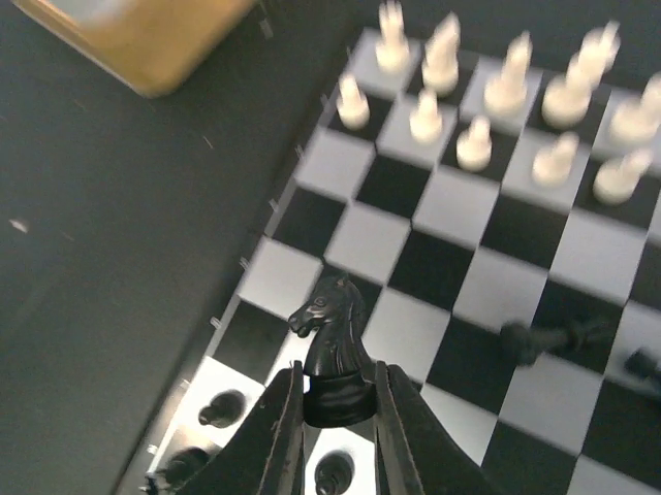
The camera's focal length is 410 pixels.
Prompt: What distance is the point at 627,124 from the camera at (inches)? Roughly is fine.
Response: 7

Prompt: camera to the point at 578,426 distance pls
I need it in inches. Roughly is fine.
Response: 6

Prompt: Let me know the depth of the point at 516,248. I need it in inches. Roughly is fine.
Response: 7

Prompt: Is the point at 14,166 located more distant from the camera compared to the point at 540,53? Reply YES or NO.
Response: YES

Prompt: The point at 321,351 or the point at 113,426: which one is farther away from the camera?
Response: point at 113,426

